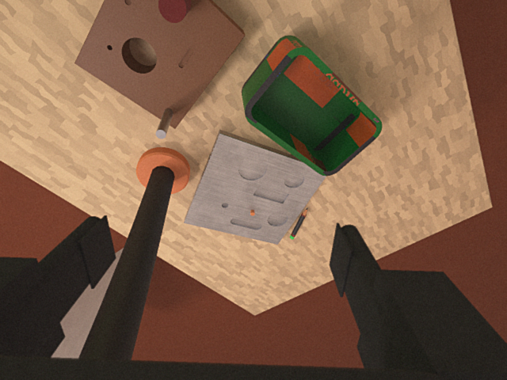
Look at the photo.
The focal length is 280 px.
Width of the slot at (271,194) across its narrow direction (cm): 2.6
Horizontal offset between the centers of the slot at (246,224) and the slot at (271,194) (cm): 9.1
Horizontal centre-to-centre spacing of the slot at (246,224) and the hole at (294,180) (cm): 14.3
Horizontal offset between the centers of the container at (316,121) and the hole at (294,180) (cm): 14.5
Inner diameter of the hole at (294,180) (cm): 3.9
